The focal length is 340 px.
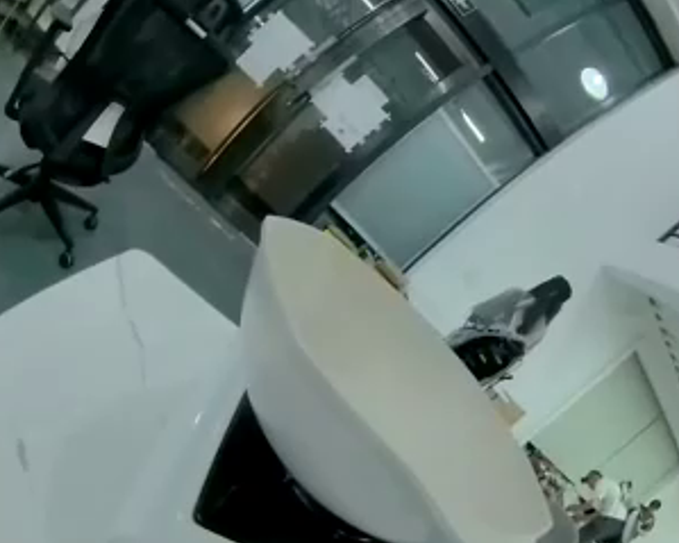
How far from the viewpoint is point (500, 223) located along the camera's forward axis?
2717mm

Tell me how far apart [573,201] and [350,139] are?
193.5 cm

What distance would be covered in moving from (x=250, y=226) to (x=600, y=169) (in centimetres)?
304.3

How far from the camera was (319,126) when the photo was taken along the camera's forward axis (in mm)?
3014

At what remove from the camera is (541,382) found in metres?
2.911

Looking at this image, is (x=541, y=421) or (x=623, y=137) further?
(x=541, y=421)

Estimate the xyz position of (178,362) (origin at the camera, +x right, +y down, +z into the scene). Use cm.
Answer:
(-17.5, 8.5, 37.5)

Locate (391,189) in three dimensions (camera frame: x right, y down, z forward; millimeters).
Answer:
(413, -701, 3060)

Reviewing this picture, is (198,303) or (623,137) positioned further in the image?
(623,137)

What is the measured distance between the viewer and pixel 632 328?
2687mm

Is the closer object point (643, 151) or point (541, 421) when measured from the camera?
point (643, 151)

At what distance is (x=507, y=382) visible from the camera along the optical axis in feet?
9.668

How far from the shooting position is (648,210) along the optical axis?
2492 millimetres

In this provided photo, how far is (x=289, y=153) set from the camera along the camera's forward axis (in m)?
3.080

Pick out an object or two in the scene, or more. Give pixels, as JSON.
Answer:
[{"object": "pan", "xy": [371, 405]}]

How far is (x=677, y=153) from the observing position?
2.359m

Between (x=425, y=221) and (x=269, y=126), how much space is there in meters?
1.515

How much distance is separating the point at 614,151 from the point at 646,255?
1003 mm
